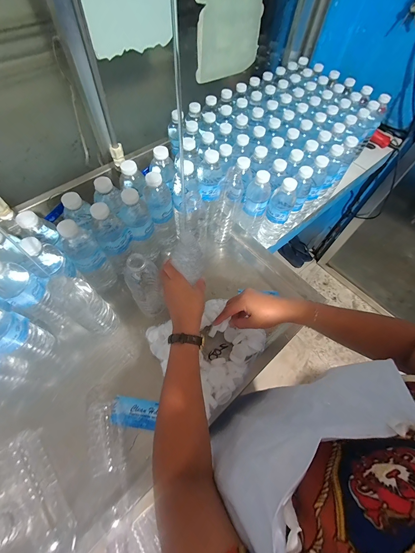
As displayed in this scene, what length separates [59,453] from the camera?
1.473ft

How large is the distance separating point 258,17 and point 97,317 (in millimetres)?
882

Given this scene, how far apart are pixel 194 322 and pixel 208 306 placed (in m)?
0.137

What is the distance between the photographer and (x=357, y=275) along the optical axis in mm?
1747

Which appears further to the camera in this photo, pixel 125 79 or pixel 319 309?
pixel 125 79

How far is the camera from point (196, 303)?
42.6 centimetres

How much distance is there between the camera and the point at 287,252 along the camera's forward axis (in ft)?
5.487

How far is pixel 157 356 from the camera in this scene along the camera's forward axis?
0.504 meters

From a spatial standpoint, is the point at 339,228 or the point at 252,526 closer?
the point at 252,526

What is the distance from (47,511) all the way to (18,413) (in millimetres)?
182

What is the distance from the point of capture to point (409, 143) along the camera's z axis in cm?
94.2

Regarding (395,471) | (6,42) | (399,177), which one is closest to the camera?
(395,471)

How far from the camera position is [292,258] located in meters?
1.678

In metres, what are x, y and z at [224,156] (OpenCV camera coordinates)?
(0.042, -0.296, 0.601)

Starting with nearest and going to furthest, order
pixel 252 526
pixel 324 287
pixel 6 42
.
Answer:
pixel 252 526 → pixel 6 42 → pixel 324 287

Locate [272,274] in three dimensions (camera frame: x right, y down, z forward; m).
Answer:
(0.165, -0.006, 0.620)

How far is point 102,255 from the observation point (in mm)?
481

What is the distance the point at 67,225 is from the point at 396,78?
122.8 cm

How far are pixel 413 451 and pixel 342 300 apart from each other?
1.582m

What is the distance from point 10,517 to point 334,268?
5.675 feet

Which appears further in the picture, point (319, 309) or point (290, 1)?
point (290, 1)

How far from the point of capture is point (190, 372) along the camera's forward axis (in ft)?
1.203

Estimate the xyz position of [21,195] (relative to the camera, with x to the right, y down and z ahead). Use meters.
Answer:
(-0.442, -0.194, 0.578)
